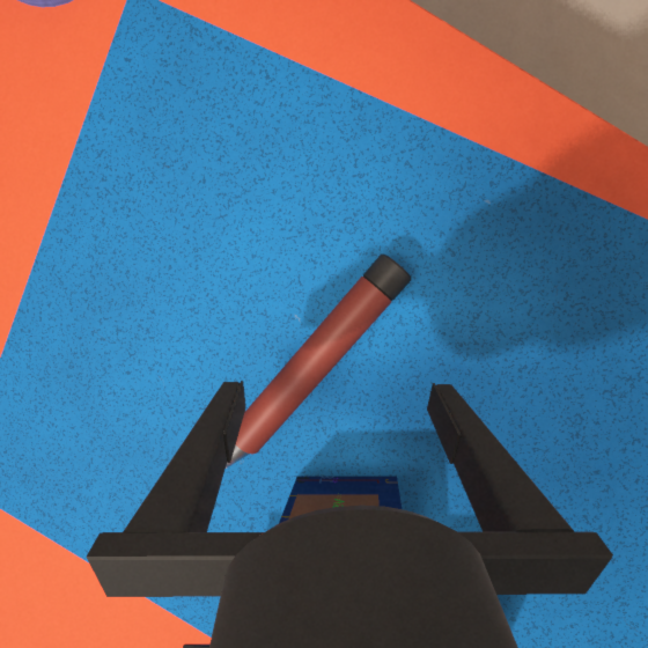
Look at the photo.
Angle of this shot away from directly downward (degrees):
9 degrees
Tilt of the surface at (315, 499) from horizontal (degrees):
90 degrees
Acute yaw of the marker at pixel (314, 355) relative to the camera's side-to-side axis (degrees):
49 degrees
